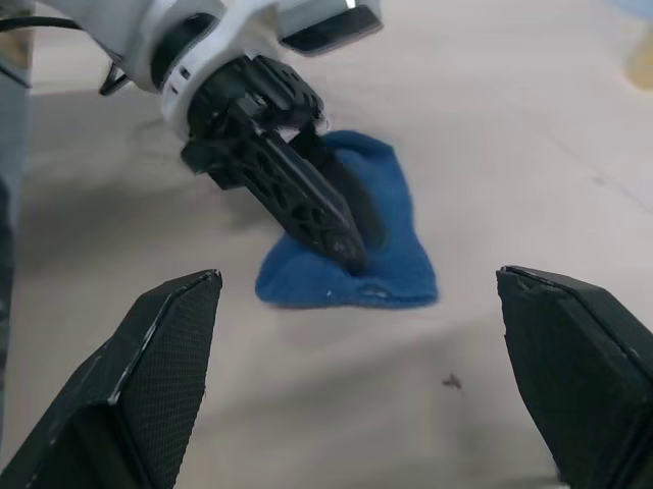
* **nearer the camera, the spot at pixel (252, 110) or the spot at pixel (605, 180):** the spot at pixel (252, 110)
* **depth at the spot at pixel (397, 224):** 230 millimetres
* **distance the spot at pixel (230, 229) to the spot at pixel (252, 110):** 70 millimetres
